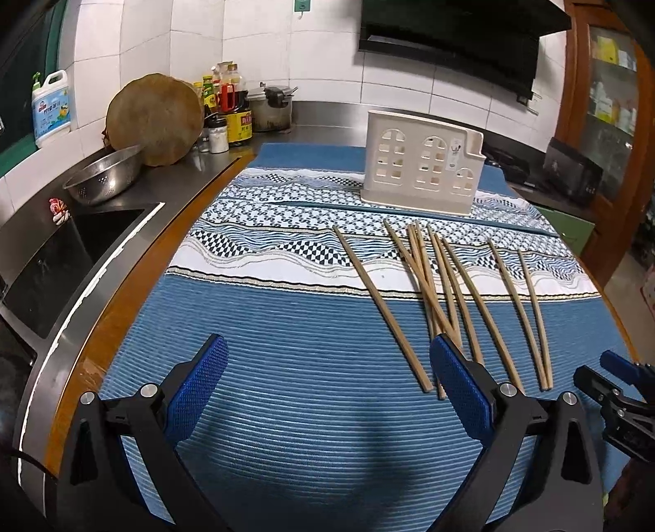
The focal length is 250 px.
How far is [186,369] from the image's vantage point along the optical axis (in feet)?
0.26

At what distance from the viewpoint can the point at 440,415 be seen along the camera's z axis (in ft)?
0.51

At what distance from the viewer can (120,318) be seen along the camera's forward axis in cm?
20.5

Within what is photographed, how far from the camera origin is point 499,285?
26.3cm

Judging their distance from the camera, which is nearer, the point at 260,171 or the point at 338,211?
the point at 338,211

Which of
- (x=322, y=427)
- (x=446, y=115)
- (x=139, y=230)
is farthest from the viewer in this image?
(x=446, y=115)

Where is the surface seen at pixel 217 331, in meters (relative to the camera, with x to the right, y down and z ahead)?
(-0.098, 0.058, 0.206)

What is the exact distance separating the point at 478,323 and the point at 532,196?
790mm

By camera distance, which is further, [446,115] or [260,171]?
[446,115]

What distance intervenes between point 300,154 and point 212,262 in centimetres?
39.6

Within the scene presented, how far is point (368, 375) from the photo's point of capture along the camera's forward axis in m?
0.18

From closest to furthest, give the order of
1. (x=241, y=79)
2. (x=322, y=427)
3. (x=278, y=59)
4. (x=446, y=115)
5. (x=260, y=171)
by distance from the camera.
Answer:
(x=322, y=427), (x=260, y=171), (x=241, y=79), (x=278, y=59), (x=446, y=115)

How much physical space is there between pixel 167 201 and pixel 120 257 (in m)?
0.18

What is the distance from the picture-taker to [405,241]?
0.32 metres

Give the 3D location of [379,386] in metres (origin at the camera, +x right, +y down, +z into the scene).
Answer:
(0.039, 0.092, 0.176)

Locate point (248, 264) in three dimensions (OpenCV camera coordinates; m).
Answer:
(-0.087, -0.001, 0.272)

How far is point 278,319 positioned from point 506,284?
27.6cm

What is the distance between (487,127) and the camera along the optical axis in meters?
0.95

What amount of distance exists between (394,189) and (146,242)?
1.299 ft

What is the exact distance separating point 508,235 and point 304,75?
104.0cm

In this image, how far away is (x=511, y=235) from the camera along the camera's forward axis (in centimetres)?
35.2

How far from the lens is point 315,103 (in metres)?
0.96

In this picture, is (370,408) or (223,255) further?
(223,255)
